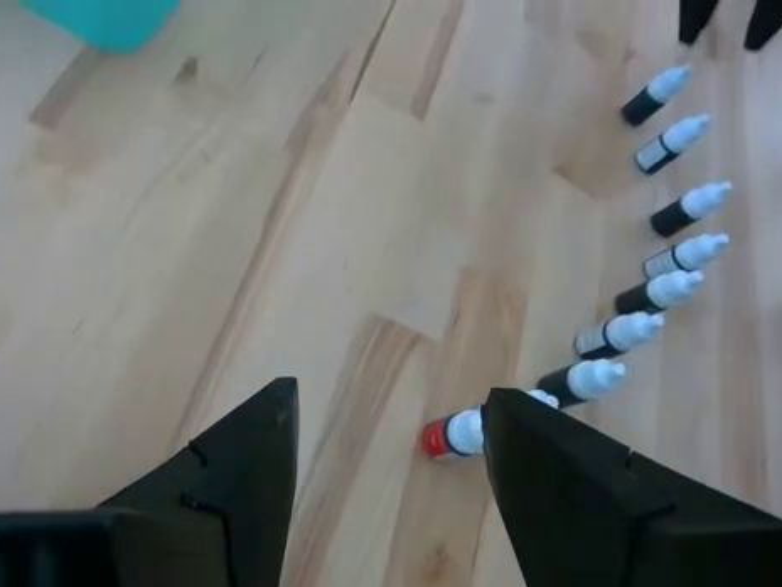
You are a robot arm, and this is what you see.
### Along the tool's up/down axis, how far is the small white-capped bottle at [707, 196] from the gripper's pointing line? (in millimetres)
Approximately 8 millimeters up.

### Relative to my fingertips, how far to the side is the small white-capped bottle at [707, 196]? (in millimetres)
From here, 203 millimeters to the right.

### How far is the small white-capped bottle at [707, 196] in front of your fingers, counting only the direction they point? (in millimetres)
It's 228 millimeters.

